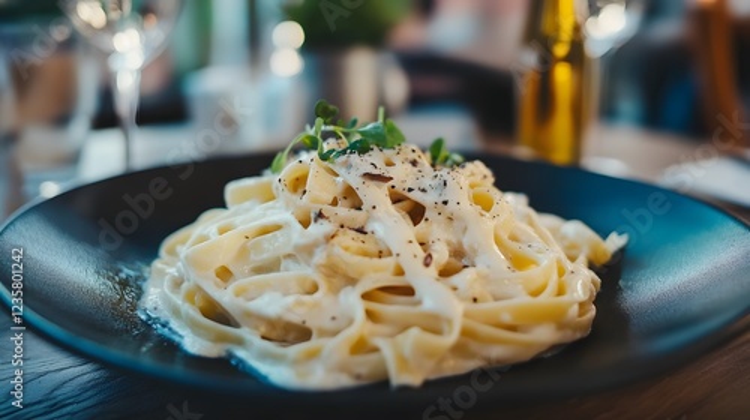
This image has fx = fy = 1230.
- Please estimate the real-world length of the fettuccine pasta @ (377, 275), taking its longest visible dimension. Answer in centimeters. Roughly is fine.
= 15
